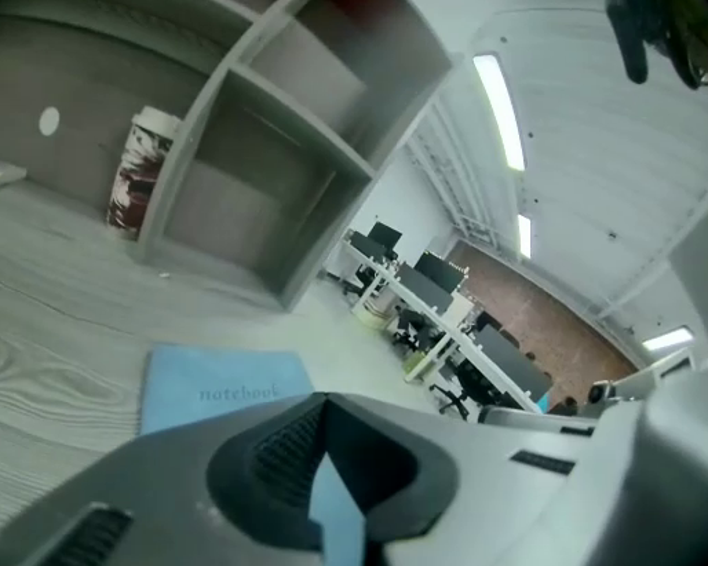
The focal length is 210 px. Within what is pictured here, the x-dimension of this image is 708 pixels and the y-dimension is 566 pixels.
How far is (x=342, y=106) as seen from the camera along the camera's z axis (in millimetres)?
332

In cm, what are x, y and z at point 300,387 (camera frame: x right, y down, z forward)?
(-6.0, 12.3, 22.1)

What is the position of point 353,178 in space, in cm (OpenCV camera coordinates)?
(0.2, -18.2, 34.3)

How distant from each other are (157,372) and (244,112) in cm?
39.2

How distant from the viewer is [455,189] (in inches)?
148.52

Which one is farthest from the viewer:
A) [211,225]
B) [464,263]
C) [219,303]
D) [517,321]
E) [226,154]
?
[464,263]

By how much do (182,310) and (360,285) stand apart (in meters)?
3.489

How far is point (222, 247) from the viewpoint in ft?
1.174

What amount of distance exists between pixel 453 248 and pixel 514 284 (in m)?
1.672

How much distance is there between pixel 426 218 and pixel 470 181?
47.56 inches

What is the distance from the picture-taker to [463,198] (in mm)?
3874

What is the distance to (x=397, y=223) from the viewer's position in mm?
3911

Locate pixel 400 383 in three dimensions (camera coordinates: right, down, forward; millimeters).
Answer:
(501, 1044, 2040)

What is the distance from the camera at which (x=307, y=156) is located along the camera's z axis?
36.1 cm

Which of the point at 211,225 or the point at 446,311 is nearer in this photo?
the point at 211,225

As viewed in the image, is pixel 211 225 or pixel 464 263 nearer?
pixel 211 225

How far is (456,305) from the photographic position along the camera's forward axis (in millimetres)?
2063

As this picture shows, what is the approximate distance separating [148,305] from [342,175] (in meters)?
0.370

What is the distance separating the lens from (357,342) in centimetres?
225.6

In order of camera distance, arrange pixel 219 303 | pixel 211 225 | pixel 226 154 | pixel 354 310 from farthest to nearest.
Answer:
pixel 354 310, pixel 211 225, pixel 226 154, pixel 219 303

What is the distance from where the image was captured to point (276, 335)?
27.9 centimetres

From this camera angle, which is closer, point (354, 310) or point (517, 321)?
point (354, 310)

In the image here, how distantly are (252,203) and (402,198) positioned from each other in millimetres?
3799
